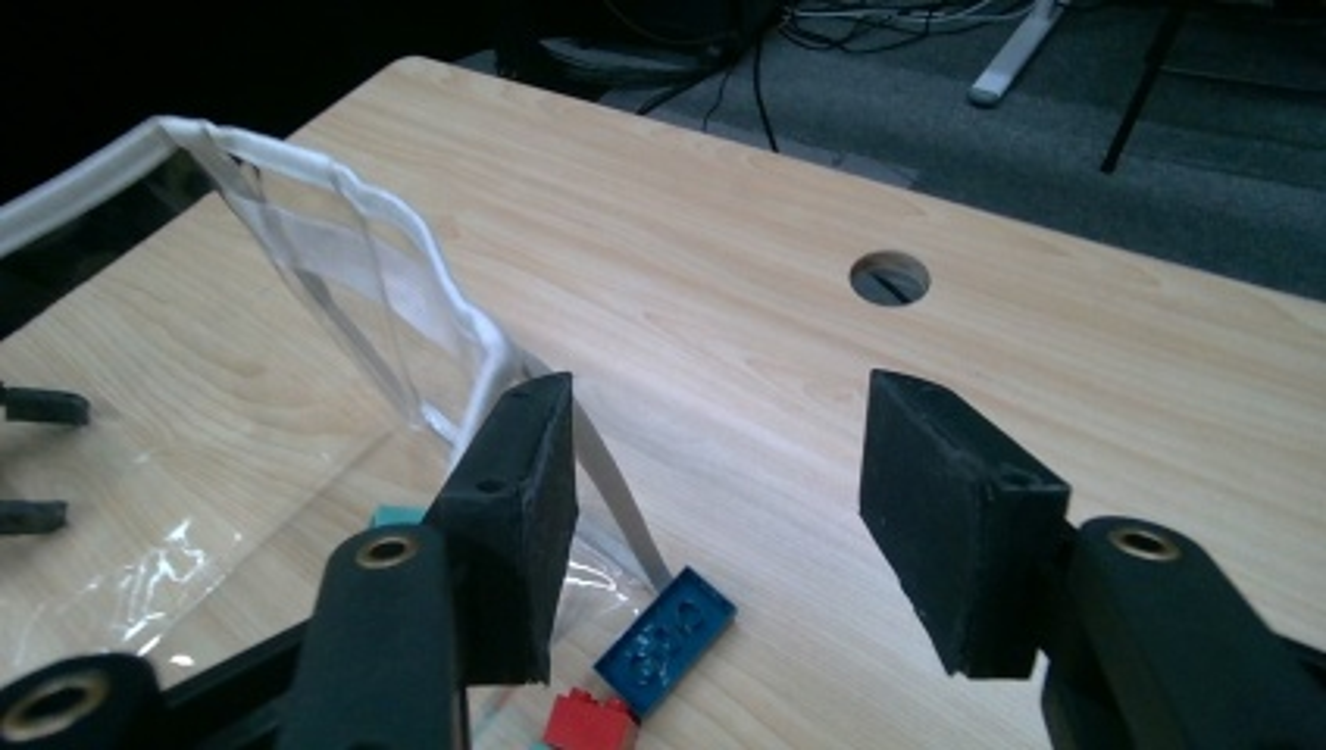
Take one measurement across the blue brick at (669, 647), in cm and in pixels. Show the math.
Real size ≈ 3.2 cm
Edge pixels: (639, 620), (693, 668)
Size in pixels = √((693 − 639)² + (668 − 620)²) = 72 px
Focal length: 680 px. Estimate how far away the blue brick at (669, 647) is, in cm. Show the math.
Distance from the camera = focal length × real size ÷ size in pixels = 680 × 3.2 ÷ 72 = 30.2 cm
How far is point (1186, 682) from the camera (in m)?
0.05
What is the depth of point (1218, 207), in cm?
129.0
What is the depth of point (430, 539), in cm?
6.7
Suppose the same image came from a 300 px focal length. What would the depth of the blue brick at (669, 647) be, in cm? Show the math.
Distance from the camera = focal length × real size ÷ size in pixels = 300 × 3.2 ÷ 72 = 13.3 cm
